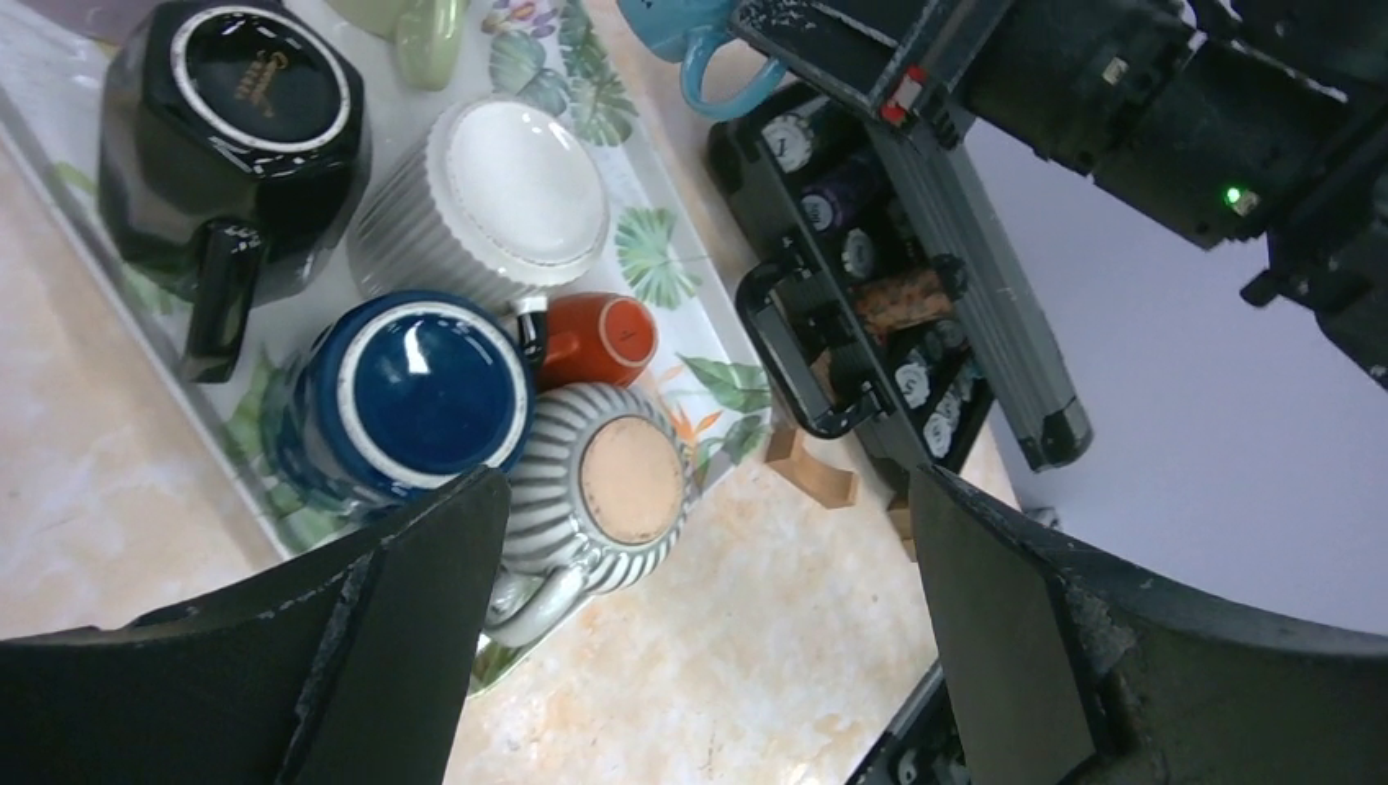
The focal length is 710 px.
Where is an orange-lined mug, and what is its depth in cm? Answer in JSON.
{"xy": [604, 339], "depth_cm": 35.5}
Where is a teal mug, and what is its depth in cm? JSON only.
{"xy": [681, 40], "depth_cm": 31.3}
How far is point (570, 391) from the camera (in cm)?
32.9
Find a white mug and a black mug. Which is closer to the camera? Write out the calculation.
White mug: pixel (478, 228), depth: about 27.2 cm
Black mug: pixel (233, 172), depth: about 21.1 cm
Compare the depths: 21.1 < 27.2
Closer to the camera: black mug
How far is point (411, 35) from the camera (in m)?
0.34
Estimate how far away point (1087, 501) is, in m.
0.78
